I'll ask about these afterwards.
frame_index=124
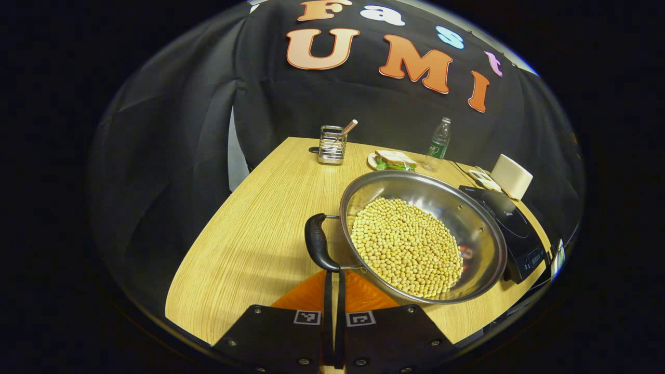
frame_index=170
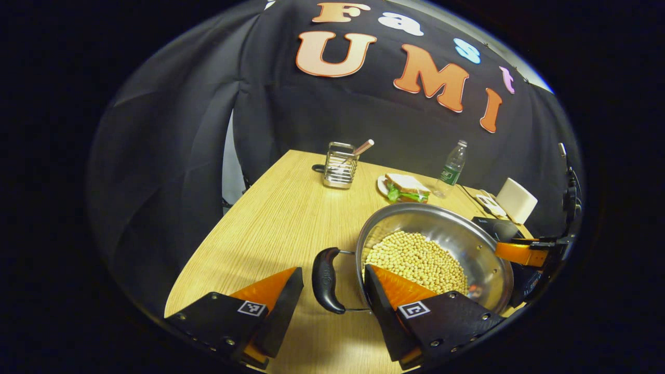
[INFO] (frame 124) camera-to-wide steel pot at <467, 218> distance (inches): 9.6
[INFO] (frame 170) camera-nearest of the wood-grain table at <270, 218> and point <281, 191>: wood-grain table at <270, 218>
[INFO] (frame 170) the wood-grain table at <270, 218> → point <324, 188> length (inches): 6.7
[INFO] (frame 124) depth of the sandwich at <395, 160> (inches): 18.2
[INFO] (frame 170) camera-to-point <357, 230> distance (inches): 11.3
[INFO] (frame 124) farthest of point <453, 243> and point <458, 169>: point <458, 169>
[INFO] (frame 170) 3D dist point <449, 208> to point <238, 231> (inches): 22.4
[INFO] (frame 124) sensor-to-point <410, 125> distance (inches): 27.0
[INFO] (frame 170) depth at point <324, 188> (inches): 15.6
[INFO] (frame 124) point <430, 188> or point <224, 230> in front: point <224, 230>
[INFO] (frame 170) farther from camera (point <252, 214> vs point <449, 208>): point <449, 208>
